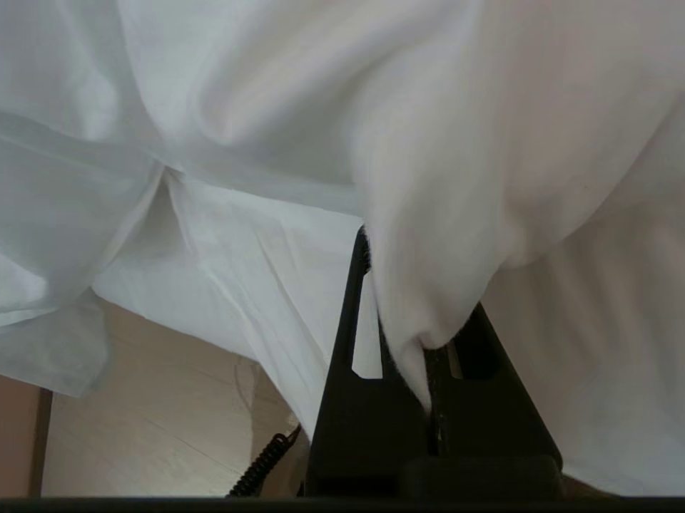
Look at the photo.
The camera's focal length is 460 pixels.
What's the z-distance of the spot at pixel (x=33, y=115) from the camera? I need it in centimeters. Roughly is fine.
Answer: around 21 centimeters
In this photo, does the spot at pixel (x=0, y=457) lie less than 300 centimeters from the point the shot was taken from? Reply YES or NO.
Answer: YES
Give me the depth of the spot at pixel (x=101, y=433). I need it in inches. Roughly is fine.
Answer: around 66 inches
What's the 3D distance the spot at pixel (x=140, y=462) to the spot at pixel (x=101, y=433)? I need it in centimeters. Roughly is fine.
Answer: around 29 centimeters
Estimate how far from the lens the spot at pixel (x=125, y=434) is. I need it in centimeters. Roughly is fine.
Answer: around 156 centimeters
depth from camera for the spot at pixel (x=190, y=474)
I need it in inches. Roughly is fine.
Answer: around 52 inches
